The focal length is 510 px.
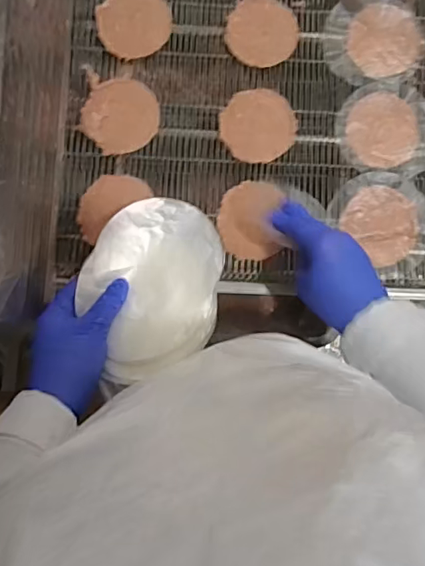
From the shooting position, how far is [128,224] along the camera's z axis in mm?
499

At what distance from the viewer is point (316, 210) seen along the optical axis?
578 millimetres

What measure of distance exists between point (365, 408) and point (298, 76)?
463 millimetres

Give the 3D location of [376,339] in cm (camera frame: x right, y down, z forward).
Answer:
(13.9, 4.6, 43.3)

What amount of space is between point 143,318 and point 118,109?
24.9 centimetres

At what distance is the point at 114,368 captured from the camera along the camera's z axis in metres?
0.483

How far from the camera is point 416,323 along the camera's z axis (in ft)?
1.443

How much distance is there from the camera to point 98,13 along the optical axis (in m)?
0.572

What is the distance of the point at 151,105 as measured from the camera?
57.5cm

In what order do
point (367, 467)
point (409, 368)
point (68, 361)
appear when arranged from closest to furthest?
point (367, 467), point (409, 368), point (68, 361)

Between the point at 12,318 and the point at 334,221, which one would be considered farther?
the point at 334,221

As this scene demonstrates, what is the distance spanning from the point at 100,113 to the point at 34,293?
223mm

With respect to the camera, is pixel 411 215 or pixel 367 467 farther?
pixel 411 215

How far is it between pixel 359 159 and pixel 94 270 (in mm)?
324

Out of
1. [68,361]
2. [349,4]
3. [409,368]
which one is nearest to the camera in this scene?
[409,368]

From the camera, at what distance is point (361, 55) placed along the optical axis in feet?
1.895

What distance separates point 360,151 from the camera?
575mm

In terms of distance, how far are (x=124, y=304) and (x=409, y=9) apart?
1.598 ft

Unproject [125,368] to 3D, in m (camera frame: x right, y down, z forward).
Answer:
(-0.077, 0.074, 0.481)

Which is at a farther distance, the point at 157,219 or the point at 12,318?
the point at 157,219

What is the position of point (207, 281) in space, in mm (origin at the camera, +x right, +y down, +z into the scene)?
(-4, -3, 490)

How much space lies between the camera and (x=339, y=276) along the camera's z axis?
46.7cm

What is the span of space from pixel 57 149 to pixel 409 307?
37.4 cm
